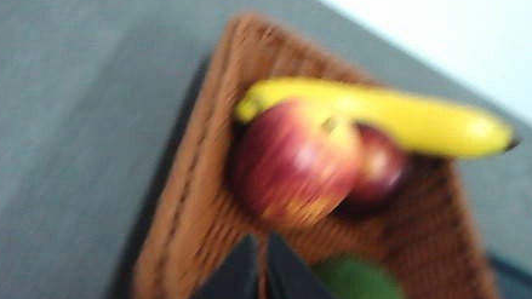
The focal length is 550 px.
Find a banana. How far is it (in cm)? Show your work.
Pixel: (387, 118)
Opposite edges: (245, 93), (517, 141)
Apparent span = sqrt((517 - 245)^2 + (141 - 93)^2) = 276 px
True span: about 19.2 cm
Distance from the camera = focal length * true span / apparent span = 550 * 19.2 / 276 = 38.3 cm
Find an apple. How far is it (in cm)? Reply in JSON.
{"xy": [292, 164], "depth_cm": 29.1}
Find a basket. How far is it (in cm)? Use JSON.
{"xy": [181, 226], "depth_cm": 21.5}
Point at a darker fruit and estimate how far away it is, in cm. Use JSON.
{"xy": [384, 166], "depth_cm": 34.7}
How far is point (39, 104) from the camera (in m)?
0.310
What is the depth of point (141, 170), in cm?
31.4
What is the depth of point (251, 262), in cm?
10.6
